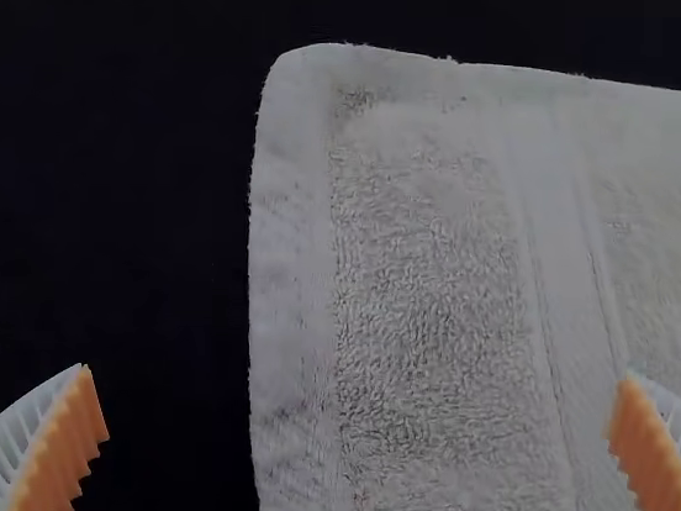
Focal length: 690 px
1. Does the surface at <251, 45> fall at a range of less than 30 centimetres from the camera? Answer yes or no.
Yes.
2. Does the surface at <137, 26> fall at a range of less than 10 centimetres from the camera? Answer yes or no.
No.
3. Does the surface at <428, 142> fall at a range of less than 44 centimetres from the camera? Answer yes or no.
Yes.
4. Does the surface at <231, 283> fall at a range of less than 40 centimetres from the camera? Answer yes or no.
Yes.
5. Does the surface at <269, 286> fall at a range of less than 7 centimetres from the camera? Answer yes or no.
No.
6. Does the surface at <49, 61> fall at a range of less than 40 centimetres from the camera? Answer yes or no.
Yes.
